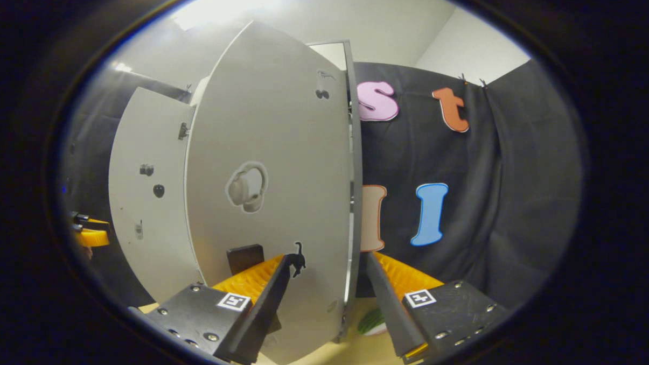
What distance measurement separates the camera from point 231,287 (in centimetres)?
8.1

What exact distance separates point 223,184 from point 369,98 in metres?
0.774

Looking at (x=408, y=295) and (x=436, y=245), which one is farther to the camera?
(x=436, y=245)

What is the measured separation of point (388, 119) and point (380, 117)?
0.036m

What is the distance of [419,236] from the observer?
0.647m

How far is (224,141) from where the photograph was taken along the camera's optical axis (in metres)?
0.130

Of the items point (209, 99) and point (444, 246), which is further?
point (444, 246)

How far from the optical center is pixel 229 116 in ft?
0.428

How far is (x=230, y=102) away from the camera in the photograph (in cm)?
12.9

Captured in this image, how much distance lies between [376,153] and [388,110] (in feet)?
0.786

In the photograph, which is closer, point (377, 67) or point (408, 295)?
point (408, 295)

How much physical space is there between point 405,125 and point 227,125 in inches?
28.83

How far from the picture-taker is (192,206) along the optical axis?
0.104 m

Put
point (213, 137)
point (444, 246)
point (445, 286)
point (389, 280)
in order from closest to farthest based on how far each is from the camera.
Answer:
1. point (445, 286)
2. point (389, 280)
3. point (213, 137)
4. point (444, 246)

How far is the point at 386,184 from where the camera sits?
26.77 inches

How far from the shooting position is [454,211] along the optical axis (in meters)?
0.617

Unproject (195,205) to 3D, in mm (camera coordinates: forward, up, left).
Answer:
(106, -20, 101)

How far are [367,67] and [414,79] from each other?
26.1 centimetres

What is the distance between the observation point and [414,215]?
655 mm

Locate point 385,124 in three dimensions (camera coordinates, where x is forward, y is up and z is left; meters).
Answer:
(0.682, 0.288, -0.265)

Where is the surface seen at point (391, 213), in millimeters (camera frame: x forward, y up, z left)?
(675, -147, -280)

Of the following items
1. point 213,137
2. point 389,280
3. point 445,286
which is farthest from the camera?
point 213,137

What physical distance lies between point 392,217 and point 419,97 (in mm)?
661
